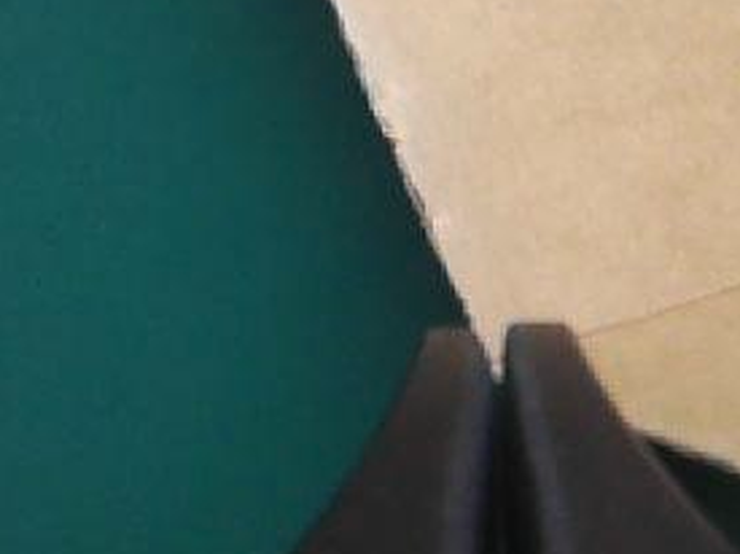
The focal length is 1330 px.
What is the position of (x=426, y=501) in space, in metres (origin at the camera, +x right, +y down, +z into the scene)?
(0.004, 0.014, 0.090)

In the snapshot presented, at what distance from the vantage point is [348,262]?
0.858 feet

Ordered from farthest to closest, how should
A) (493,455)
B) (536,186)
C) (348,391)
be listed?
1. (348,391)
2. (536,186)
3. (493,455)

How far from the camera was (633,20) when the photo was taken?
224 mm

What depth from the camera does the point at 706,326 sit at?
195mm

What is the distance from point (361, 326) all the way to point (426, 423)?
0.523ft

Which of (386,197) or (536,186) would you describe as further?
(386,197)

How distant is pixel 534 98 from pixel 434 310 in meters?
0.06

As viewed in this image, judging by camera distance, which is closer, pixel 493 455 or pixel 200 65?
pixel 493 455

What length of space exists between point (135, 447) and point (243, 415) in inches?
0.89

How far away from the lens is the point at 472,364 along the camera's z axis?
0.11m

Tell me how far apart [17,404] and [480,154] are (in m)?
0.12

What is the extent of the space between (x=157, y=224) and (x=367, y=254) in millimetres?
45

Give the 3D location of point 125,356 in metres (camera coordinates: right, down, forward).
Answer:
(-0.048, 0.015, 0.274)

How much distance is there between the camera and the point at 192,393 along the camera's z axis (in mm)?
268

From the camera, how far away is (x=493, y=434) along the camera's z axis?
101 millimetres

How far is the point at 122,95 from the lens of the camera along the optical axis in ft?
0.93

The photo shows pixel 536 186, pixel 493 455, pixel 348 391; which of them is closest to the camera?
pixel 493 455

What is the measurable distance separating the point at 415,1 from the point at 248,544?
10.8cm

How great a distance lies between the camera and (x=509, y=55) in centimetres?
21.4

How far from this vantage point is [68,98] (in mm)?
286

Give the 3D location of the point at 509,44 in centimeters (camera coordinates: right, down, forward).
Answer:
(2.3, -3.8, 21.5)

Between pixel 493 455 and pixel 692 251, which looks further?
pixel 692 251
